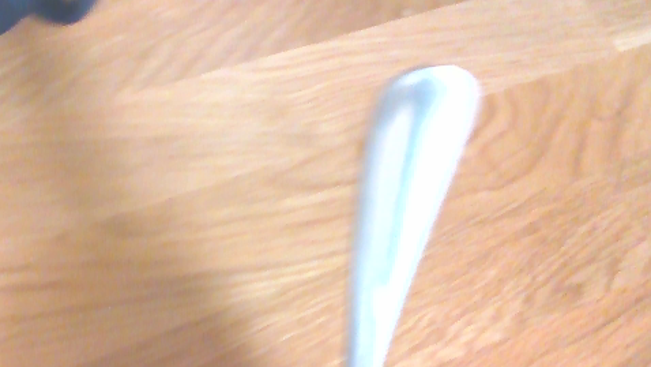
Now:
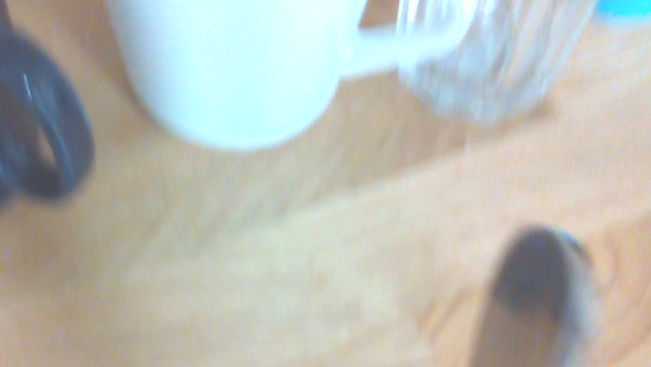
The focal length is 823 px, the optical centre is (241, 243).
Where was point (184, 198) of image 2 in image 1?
[167, 36]
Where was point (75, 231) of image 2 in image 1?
[73, 55]
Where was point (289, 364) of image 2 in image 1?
[253, 173]
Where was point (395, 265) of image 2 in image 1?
[342, 103]
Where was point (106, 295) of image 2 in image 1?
[102, 109]
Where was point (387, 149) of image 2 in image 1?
[339, 10]
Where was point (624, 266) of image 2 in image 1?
[521, 116]
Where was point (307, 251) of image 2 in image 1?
[270, 87]
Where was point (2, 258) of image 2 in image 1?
[10, 72]
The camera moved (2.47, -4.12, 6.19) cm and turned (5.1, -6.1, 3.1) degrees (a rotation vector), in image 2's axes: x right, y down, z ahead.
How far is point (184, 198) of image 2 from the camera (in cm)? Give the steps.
In image 1: (167, 36)
Lens distortion: small
Corrected for the turn = (167, 36) rotated by (-5.1, 6.1, -3.1) degrees = (246, 115)
Parallax in y = 115 - 198 = -83 px
Pixels from centre = 115 - 243 = -128 px
Depth = (focal length * move down - pixels from centre * move ahead) / parallax = (823 * (-4.12) - (-128) * 6.19) / (-83) = (-3390.76 - (-792.32)) / (-83) = -2598.44 / (-83) = 31.3 cm
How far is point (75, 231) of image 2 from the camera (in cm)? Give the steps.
In image 1: (73, 55)
Lens distortion: small
Corrected for the turn = (73, 55) rotated by (-5.1, 6.1, -3.1) degrees = (157, 140)
Parallax in y = 140 - 231 = -91 px
Pixels from centre = 140 - 243 = -103 px
Depth = (focal length * move down - pixels from centre * move ahead) / parallax = (823 * (-4.12) - (-103) * 6.19) / (-91) = (-3390.76 - (-637.57)) / (-91) = -2753.19 / (-91) = 30.3 cm
